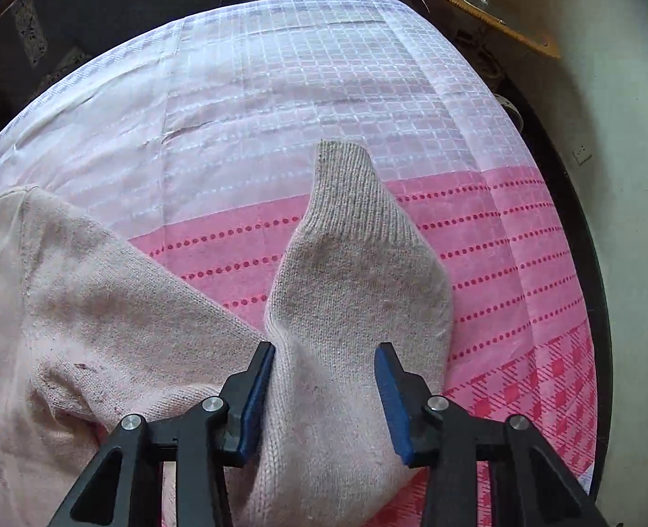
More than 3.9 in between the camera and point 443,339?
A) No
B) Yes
B) Yes
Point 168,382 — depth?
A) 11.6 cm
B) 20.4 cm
A) 11.6 cm
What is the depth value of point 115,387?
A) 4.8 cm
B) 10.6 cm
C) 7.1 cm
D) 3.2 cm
B) 10.6 cm
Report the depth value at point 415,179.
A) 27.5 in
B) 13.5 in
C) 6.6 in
C) 6.6 in
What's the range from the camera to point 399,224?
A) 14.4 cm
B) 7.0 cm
A) 14.4 cm
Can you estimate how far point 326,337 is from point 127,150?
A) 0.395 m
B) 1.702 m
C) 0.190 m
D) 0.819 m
C) 0.190 m
